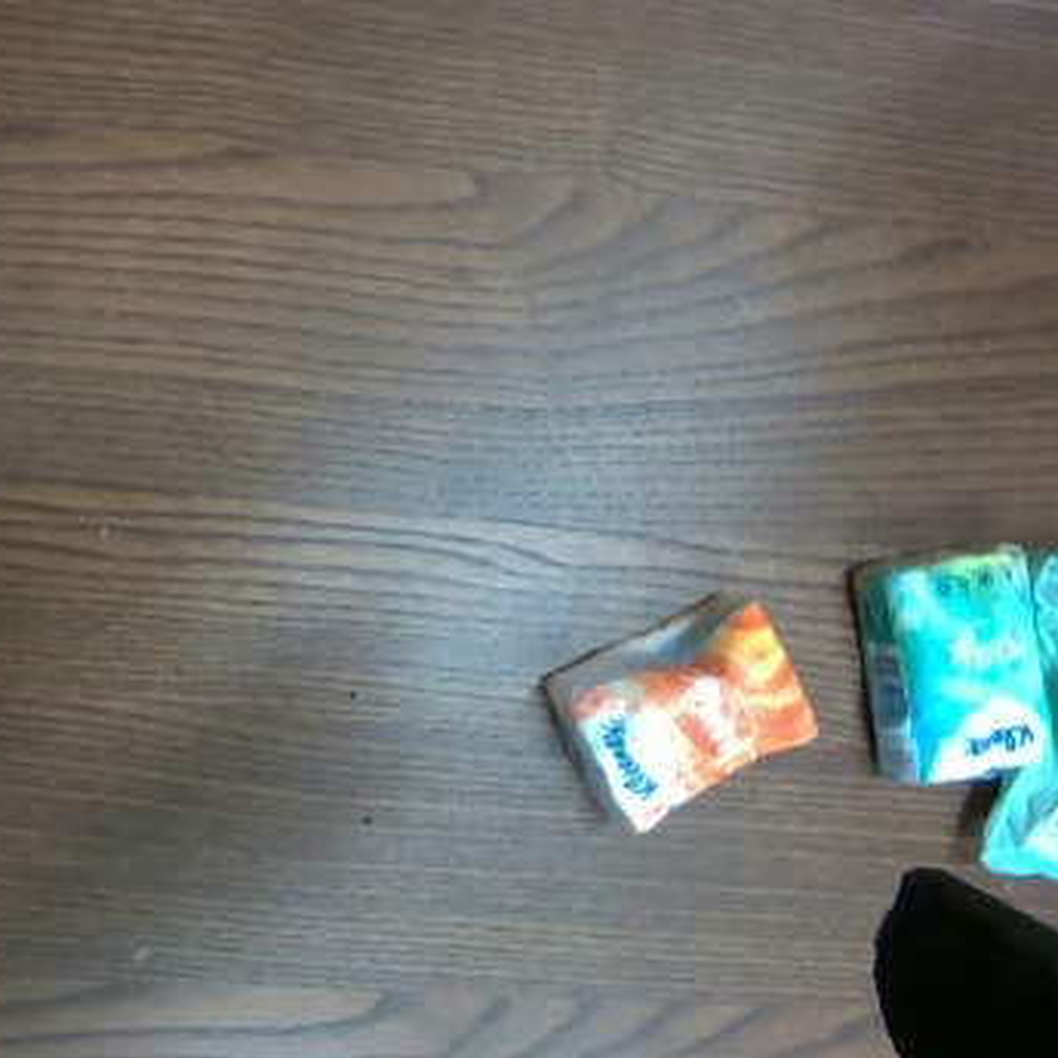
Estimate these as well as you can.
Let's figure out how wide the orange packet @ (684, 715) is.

76 mm

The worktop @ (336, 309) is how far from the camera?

344 mm

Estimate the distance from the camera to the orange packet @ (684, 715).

316 mm

